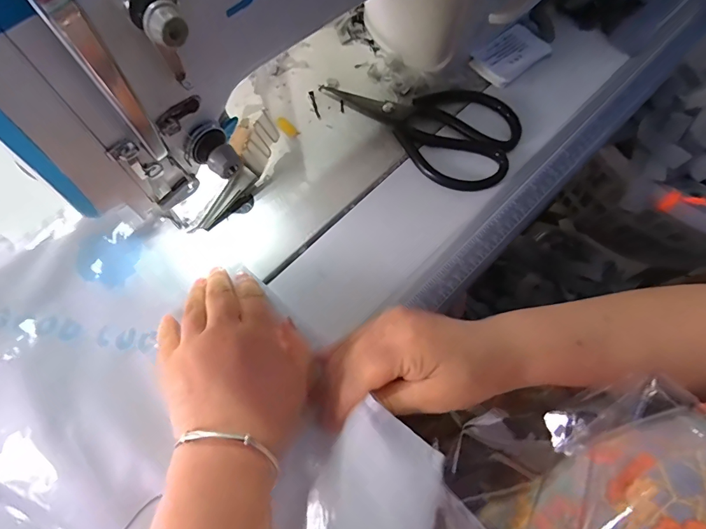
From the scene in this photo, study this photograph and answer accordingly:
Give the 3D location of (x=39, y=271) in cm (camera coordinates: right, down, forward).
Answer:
(-25.0, 0.5, 30.8)

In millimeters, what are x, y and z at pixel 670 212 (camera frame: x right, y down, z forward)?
(380, -63, 505)

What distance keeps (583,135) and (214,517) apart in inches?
16.69

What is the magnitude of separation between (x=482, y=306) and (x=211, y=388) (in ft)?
1.64

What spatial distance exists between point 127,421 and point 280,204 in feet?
0.68

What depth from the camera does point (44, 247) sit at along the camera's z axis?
0.32 meters

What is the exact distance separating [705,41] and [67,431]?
2.724ft

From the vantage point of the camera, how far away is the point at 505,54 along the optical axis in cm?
40.6

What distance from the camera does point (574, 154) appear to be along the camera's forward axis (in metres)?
0.40

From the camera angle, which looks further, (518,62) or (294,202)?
(518,62)

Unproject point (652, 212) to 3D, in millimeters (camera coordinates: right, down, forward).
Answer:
(380, -66, 535)

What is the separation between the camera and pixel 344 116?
15.41 inches

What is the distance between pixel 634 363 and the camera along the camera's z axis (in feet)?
0.94

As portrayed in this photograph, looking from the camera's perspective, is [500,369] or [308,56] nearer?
[500,369]

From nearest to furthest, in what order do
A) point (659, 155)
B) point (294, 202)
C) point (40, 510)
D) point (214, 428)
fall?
1. point (214, 428)
2. point (40, 510)
3. point (294, 202)
4. point (659, 155)

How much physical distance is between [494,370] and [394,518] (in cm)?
10.7

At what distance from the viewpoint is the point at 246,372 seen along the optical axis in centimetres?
24.5

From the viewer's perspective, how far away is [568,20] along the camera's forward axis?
440 mm

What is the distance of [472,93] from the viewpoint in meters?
0.39

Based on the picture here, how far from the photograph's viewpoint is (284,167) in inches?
14.58

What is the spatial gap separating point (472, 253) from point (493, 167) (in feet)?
0.27

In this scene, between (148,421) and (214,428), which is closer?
(214,428)

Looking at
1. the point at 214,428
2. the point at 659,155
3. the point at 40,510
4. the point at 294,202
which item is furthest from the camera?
the point at 659,155
